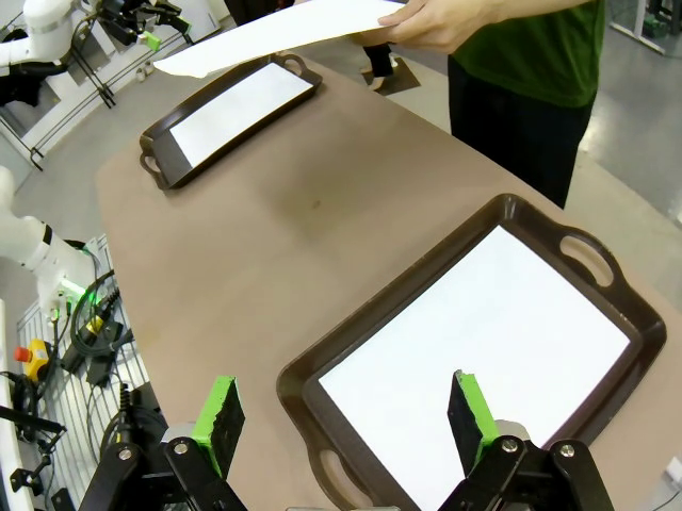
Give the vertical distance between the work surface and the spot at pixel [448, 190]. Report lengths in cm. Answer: The spot at pixel [448, 190] is 0.0 centimeters above the work surface.
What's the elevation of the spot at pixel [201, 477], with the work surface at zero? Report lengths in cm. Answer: The spot at pixel [201, 477] is 34.0 centimeters above the work surface.
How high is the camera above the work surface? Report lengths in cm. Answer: The lens's height over the work surface is 42.3 centimeters.
